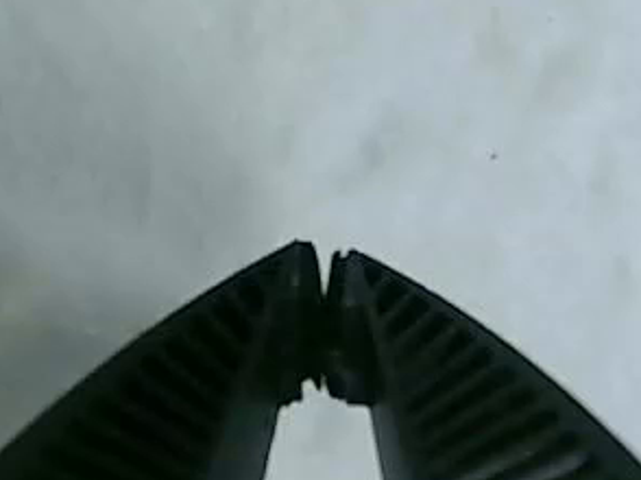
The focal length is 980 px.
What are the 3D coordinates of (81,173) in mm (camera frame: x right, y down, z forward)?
(-35, -10, 145)

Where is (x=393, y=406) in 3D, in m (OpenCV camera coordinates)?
(0.008, 0.017, 0.104)

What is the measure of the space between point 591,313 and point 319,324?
6.1 centimetres

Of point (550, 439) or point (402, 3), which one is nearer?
point (550, 439)

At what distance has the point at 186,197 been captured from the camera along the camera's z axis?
14.9cm

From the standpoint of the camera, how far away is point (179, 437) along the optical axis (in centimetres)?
10.2

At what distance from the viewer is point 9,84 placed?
0.14 m

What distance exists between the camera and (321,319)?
0.13 m

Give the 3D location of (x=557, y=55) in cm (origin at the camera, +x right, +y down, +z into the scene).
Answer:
(4.2, -3.2, 16.9)

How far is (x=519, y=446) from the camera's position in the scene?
0.10m

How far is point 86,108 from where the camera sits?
146 millimetres

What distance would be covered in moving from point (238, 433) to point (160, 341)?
0.01 meters

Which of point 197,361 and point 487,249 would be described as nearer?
point 197,361

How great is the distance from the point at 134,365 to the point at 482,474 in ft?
0.13

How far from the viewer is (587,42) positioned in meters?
0.17

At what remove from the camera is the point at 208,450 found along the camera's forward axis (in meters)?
0.10

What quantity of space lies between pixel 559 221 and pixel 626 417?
0.04 meters

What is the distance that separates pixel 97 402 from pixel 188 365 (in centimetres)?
1.2

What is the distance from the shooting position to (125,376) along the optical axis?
0.359 ft

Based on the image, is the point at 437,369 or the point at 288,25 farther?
the point at 288,25

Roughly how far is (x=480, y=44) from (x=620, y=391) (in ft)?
0.21
